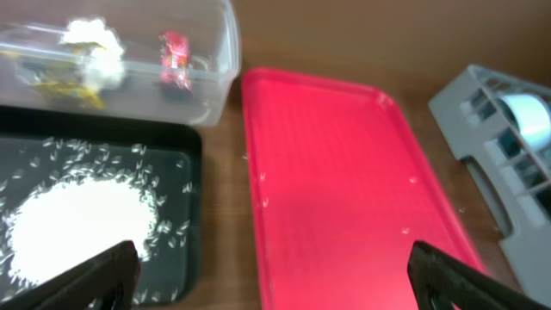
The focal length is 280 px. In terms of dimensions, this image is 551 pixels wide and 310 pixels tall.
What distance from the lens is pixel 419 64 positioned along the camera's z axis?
64.0cm

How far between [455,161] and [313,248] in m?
0.335

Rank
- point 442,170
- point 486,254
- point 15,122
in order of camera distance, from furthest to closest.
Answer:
point 442,170 → point 486,254 → point 15,122

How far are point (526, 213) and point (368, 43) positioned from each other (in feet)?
1.317

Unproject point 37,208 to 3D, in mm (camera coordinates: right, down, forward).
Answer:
(-222, 49, 257)

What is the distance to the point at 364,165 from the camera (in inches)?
16.39

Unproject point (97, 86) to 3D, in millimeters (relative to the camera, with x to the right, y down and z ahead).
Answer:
(-185, -72, 288)

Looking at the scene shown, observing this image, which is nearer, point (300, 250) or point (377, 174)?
point (300, 250)

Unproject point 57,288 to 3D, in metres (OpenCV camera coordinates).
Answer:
(-0.049, 0.030, 0.063)

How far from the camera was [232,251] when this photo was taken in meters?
0.292

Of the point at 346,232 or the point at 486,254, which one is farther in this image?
the point at 486,254

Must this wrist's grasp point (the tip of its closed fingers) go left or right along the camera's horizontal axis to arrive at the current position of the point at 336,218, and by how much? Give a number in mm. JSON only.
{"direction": "right", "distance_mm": 77}

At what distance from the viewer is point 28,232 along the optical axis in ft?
0.806

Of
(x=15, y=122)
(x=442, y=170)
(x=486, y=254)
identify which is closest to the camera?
(x=15, y=122)

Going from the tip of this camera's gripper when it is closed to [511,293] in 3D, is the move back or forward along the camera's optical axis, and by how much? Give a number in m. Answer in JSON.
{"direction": "back", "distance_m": 0.034}

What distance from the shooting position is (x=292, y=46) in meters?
0.538

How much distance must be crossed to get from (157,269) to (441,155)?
18.56 inches

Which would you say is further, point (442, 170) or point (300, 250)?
point (442, 170)

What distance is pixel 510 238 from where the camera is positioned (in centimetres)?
40.8

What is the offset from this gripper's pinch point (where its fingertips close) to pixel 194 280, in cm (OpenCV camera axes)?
(-7.3, 7.9, 15.7)

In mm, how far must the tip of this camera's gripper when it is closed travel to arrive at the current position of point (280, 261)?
220

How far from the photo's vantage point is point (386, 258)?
13.39 inches

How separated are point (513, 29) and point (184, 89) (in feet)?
2.288

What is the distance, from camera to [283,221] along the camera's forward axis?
327 millimetres

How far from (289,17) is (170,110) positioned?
310 millimetres

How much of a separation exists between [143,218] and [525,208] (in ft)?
1.664

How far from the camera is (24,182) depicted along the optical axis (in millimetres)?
267
